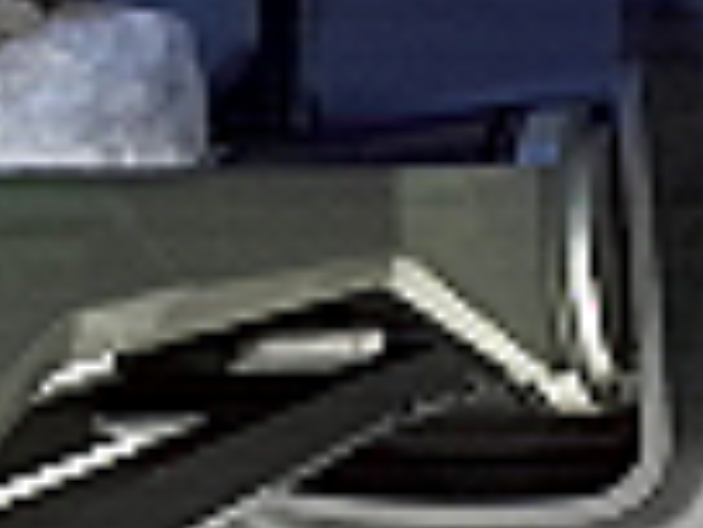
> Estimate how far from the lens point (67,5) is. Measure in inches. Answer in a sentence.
The camera is separated from point (67,5) by 13.5 inches.
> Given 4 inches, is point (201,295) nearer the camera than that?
no
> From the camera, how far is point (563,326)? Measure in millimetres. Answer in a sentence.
Along the camera's viewing axis, point (563,326) is 327 millimetres out.
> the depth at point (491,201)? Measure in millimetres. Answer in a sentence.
From the viewpoint of this photo, point (491,201) is 297 millimetres away.
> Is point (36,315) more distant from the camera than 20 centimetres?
no
